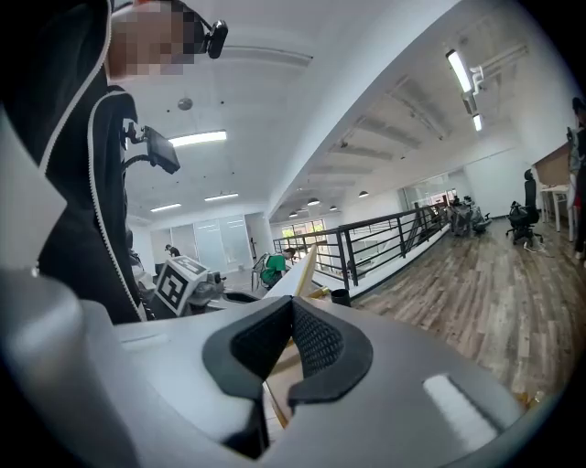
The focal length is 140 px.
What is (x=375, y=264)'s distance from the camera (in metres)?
2.066

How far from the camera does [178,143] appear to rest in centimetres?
163.1

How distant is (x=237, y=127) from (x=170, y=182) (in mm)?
3224

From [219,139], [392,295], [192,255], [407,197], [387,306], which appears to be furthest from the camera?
[407,197]

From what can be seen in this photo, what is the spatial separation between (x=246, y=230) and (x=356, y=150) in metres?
5.270

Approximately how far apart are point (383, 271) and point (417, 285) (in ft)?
2.154

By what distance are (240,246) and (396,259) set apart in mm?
5273

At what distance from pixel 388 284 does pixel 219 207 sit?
610.5 centimetres

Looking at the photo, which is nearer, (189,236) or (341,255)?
(341,255)

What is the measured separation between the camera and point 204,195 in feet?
17.003

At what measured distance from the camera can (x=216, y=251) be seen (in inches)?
204.74

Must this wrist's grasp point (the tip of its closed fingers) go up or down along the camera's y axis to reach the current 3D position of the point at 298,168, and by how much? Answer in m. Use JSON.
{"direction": "up", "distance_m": 1.125}

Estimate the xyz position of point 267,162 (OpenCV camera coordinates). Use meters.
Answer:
(-0.837, -2.167, 4.257)

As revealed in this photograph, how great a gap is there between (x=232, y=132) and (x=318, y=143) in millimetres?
2244

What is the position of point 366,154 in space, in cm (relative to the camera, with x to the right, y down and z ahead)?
(272.1, -274.7, 441.3)

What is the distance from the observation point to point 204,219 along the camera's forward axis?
5.212 metres

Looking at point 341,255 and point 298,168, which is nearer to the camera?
point 341,255

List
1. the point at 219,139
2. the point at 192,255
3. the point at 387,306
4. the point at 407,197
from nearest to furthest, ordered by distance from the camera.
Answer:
the point at 387,306, the point at 219,139, the point at 192,255, the point at 407,197

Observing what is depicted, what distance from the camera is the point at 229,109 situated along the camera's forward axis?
2004 millimetres

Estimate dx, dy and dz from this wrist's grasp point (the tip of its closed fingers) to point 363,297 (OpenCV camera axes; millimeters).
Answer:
(958, 887, 1519)

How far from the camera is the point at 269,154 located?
3.822 metres

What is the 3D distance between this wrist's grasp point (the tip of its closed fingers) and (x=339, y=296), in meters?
1.706

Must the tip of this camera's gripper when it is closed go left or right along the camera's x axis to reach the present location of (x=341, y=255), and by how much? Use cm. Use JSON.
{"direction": "right", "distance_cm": 66.4}

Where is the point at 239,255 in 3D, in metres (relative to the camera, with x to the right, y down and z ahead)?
(-2.222, 1.141, 5.427)

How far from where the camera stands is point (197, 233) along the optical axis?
5.097m

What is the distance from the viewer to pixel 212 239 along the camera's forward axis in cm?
522.4

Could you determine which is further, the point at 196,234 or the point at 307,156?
the point at 196,234
